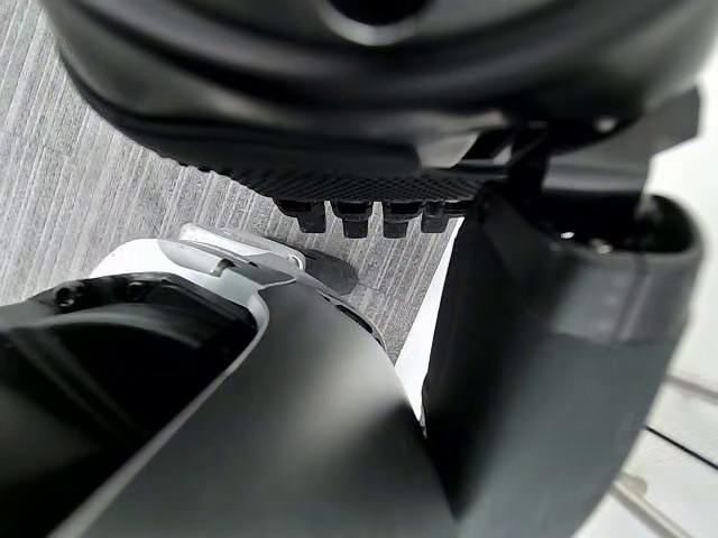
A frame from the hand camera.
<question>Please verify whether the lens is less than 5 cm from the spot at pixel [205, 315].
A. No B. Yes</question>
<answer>A</answer>
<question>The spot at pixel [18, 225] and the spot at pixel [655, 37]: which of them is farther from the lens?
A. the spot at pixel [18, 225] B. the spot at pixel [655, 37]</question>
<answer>A</answer>
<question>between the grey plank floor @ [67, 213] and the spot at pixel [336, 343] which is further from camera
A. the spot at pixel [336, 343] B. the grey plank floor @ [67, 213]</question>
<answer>B</answer>
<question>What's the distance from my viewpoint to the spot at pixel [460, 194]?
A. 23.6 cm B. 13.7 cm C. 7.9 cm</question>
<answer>C</answer>
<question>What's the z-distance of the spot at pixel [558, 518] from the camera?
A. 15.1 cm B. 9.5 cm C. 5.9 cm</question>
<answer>C</answer>
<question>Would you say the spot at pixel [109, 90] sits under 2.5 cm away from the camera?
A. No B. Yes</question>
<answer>A</answer>
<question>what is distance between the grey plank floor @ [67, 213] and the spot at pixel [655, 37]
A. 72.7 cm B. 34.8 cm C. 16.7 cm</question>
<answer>A</answer>
